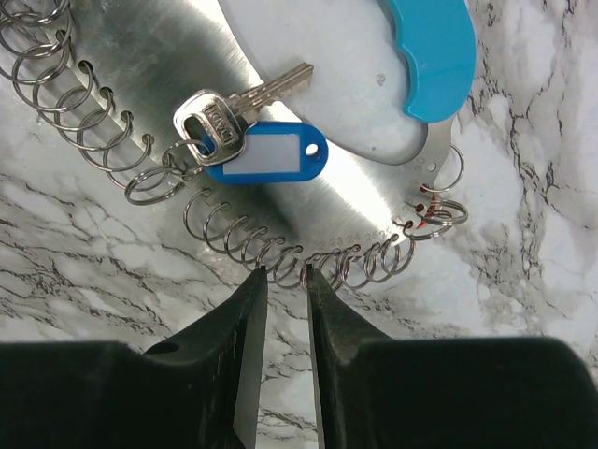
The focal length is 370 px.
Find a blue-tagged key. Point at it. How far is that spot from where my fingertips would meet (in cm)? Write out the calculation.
Where the fingertips would meet: at (286, 275), depth ~ 14.9 cm
Blue-tagged key: at (283, 152), depth ~ 14.1 cm
Ahead = object depth - fingertip depth = 14.1 - 14.9 = -0.8 cm
Right of the fingertips ~ -0.1 cm
Down from the fingertips ~ -4.8 cm
Straight-line distance = sqrt(ahead**2 + right**2 + down**2) = sqrt((-0.8)**2 + (-0.1)**2 + (-4.8)**2) = 4.9 cm
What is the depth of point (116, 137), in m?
0.134
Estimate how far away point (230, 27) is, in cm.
12.7
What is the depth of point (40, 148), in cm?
13.0
